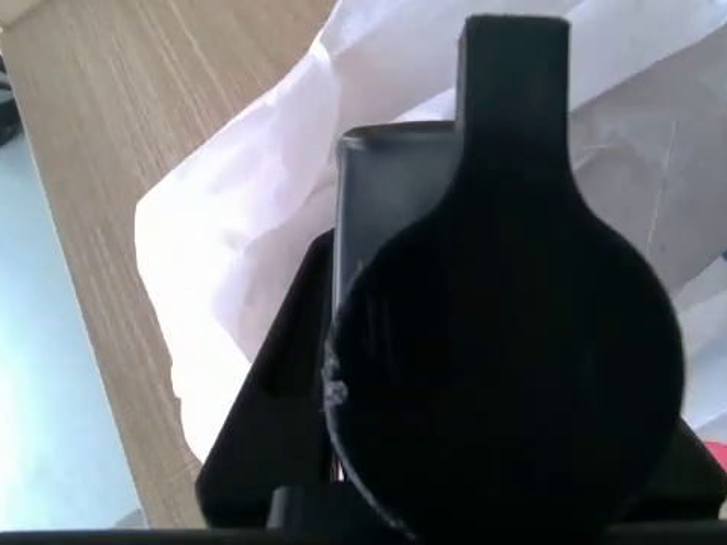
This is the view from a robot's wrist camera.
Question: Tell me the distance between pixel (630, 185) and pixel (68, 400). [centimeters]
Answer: 128.9 centimeters

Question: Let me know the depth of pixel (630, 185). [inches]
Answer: 7.8 inches

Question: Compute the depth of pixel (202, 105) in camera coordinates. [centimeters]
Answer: 29.2 centimeters

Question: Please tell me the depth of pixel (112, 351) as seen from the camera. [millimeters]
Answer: 248 millimeters

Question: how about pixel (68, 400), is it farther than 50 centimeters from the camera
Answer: yes

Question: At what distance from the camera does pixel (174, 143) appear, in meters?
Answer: 0.287 meters

